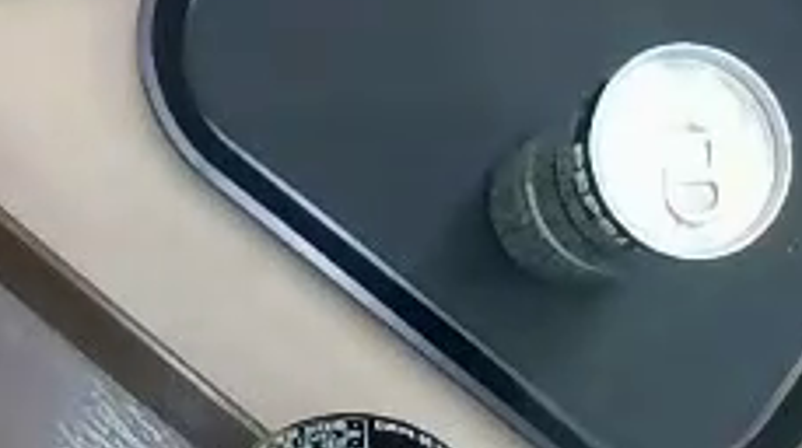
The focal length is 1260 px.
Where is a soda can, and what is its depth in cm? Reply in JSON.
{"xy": [670, 169], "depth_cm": 29.3}
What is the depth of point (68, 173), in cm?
38.7
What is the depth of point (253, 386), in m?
0.40
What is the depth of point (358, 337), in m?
0.40
